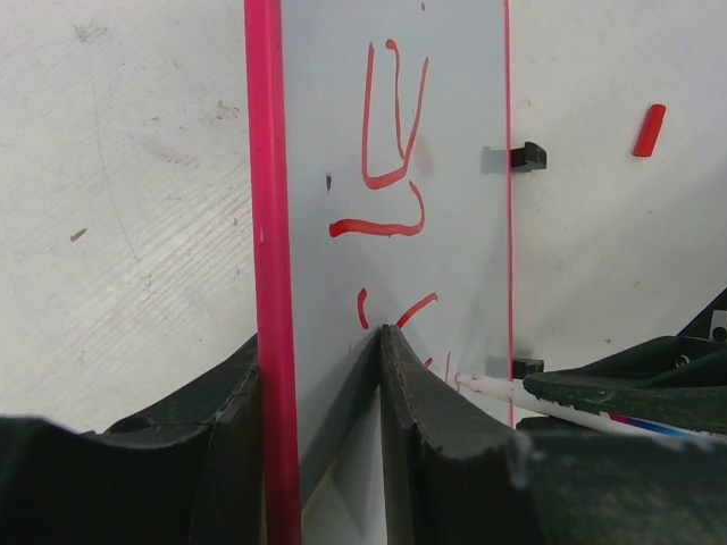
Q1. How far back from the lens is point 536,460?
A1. About 1.3 inches.

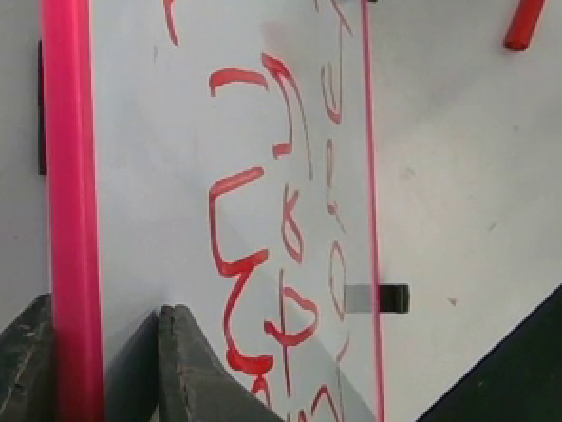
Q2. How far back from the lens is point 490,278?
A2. About 18.4 inches.

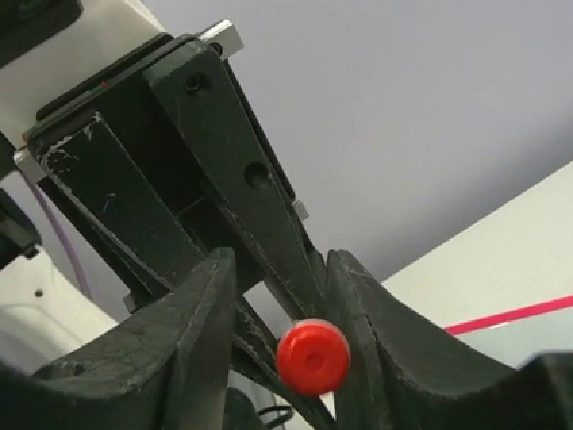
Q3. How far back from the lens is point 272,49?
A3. About 27.5 inches.

